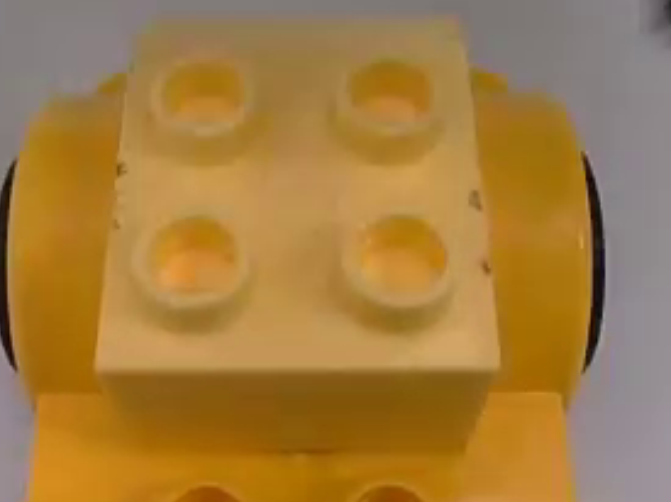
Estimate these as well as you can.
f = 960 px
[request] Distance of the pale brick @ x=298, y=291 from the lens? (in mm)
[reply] 76 millimetres, roughly.
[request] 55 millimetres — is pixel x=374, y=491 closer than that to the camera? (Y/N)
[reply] N
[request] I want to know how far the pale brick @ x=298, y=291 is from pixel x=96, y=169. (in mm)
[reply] 27 millimetres or so.
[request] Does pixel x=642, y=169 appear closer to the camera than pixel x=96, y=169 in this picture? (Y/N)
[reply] N
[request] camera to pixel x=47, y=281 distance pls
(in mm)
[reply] Looks like 90 millimetres.
